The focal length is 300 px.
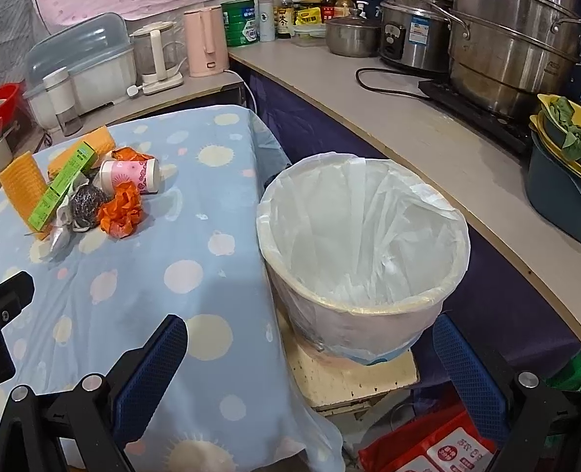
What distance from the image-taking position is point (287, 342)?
50.8 cm

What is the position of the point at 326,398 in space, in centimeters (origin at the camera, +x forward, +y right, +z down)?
(44.3, 5.4, 26.5)

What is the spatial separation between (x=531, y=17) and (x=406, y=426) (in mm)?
953

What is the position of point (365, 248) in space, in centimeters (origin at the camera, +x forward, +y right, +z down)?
(51.5, 12.9, 2.2)

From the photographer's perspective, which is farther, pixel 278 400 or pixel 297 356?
pixel 297 356

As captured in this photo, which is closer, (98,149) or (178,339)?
(178,339)

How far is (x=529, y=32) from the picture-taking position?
287mm

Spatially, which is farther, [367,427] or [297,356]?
[367,427]

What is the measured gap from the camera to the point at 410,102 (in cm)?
56.0

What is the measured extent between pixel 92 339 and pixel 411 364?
487 millimetres

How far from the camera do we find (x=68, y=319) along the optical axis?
0.289 metres

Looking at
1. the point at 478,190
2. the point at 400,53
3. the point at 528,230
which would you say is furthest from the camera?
the point at 400,53

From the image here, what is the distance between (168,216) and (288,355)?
0.298m

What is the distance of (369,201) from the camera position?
1.487 feet

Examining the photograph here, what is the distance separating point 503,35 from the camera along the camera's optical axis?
324 millimetres

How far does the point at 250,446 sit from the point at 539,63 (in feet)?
2.172

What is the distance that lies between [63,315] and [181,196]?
0.791ft

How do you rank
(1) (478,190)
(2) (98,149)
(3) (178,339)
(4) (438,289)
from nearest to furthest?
(3) (178,339)
(4) (438,289)
(1) (478,190)
(2) (98,149)

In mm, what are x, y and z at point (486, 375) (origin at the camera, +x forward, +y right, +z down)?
(65, 54, 39)

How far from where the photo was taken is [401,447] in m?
0.595

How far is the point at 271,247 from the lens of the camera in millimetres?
324

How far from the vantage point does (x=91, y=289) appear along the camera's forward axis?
32.0 cm

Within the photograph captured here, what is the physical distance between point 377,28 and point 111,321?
0.949 meters
